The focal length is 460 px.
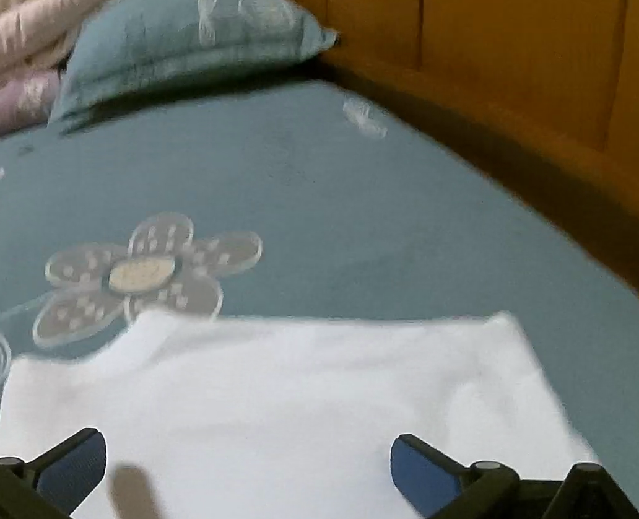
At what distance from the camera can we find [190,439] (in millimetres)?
159

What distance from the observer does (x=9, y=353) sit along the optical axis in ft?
0.75

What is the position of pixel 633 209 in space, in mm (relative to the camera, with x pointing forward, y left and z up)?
(269, -219, 44)

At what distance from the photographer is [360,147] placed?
18.61 inches

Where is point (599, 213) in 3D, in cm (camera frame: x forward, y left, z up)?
(30.3, -21.1, 4.3)

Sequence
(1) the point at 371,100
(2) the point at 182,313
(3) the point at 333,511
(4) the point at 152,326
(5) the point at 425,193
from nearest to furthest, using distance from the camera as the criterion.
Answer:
(3) the point at 333,511 < (4) the point at 152,326 < (2) the point at 182,313 < (5) the point at 425,193 < (1) the point at 371,100

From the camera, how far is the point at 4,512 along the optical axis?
59 millimetres

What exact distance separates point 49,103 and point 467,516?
829mm

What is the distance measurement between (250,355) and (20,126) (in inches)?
28.47

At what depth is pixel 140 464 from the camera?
14.8 centimetres

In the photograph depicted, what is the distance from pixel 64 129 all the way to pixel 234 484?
66.0 centimetres

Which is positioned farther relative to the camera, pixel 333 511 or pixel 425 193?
pixel 425 193

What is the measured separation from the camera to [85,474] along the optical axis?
0.10 meters

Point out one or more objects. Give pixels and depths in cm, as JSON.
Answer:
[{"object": "folded white garment", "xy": [290, 406], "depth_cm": 17.2}, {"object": "teal pillow", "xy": [197, 40], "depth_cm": 62.5}, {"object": "wooden headboard", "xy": [543, 28], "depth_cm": 33.0}]

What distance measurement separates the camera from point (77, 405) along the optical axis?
17.2 cm

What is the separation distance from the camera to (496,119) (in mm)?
389

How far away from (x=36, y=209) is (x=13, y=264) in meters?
0.10

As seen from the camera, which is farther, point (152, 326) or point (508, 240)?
point (508, 240)
